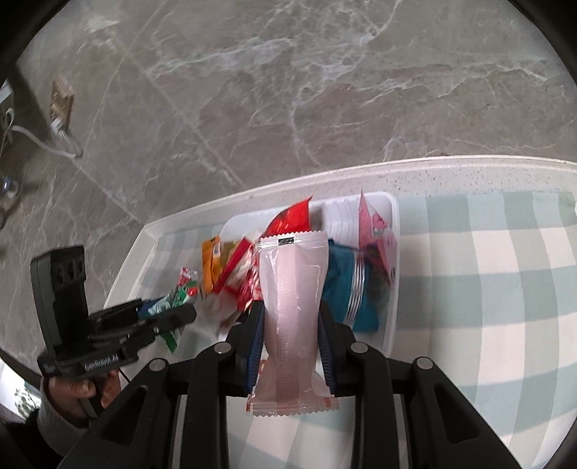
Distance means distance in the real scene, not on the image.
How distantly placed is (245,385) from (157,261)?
0.554m

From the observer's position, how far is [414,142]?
19.0 centimetres

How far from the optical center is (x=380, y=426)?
0.040m

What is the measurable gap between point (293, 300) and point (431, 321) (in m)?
0.144

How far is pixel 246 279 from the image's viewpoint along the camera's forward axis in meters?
0.256

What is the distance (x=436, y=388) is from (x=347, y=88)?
0.752ft

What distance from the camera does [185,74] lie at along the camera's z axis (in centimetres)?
17.7

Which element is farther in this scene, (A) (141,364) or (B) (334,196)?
(A) (141,364)

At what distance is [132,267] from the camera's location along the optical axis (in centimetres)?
53.3

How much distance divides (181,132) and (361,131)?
240mm

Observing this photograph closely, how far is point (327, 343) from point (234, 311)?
0.189m

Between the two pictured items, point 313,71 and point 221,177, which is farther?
point 221,177

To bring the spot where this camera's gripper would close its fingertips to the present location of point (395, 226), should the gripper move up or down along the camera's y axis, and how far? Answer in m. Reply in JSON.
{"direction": "up", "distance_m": 0.057}

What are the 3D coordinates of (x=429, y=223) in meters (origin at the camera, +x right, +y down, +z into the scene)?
(0.159, -0.026, 0.213)

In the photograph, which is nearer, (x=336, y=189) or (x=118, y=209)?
(x=336, y=189)

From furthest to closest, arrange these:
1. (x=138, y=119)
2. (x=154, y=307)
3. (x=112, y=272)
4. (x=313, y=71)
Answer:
(x=112, y=272)
(x=138, y=119)
(x=154, y=307)
(x=313, y=71)

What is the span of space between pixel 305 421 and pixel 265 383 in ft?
0.418

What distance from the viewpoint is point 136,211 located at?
1.692 ft

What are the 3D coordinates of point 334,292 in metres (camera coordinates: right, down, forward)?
(0.037, 0.038, 0.178)

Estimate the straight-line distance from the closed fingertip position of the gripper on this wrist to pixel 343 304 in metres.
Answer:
0.061

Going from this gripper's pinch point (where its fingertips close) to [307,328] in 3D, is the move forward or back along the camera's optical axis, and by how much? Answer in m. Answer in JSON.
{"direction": "back", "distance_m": 0.026}

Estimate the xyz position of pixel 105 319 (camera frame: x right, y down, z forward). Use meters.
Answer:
(-0.186, 0.073, 0.156)

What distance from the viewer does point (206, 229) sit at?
0.434 metres

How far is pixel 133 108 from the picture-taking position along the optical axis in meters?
0.223

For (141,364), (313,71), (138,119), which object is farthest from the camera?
(141,364)

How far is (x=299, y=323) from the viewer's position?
10.4 centimetres

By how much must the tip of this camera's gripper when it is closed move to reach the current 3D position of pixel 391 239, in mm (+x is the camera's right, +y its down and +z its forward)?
(82, -42, 36)
